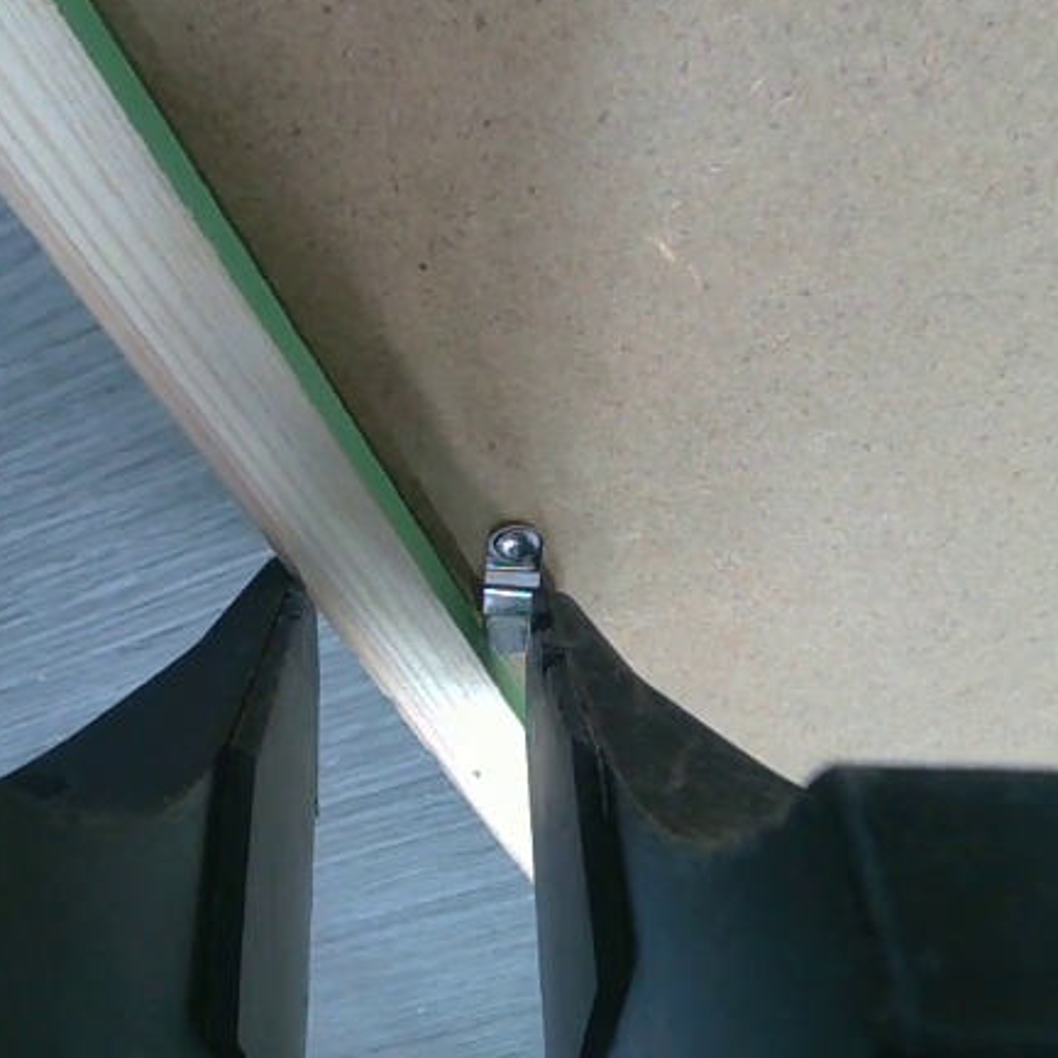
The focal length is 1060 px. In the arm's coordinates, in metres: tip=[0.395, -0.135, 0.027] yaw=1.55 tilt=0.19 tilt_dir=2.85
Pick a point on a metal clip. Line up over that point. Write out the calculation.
Metal clip: at (519, 538)
Where the gripper would land: (433, 603)
Error right in the image ~ 0.013 m
Error up in the image ~ 0.007 m
Image right, in the arm's axes = (cos(yaw), sin(yaw)) = (cos(1.55), sin(1.55)) = (0.021, 1.000)
Image up, in the arm's axes = (-sin(yaw), cos(yaw)) = (-1.000, 0.021)
Move = error right * image right + error up * image up = 0.013 * (0.021, 1.000) + 0.007 * (-1.000, 0.021) = (-0.007, 0.013) m
Goal = tip + move = (0.395, -0.135) + (-0.007, 0.013) = (0.388, -0.122) m
Length of the move = sqrt((-0.007)**2 + 0.013**2) = 0.015 m
Already lined up (within 0.02 m)? 0.015 < 0.02, so yes
